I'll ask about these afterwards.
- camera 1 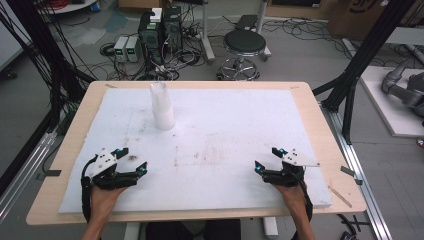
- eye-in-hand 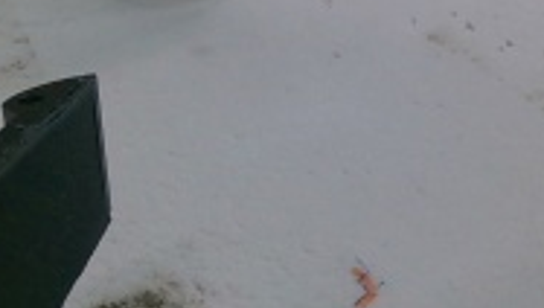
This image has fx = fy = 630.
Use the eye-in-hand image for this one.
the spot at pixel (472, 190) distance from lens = 0.173 meters
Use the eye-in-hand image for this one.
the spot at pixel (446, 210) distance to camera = 0.168 meters
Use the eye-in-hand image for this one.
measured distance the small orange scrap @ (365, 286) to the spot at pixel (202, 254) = 0.041 meters
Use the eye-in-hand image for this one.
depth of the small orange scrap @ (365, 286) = 0.152 meters
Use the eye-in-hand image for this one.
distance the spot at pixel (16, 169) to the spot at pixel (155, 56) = 0.147 meters
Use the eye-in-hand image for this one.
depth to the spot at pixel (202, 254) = 0.159 meters
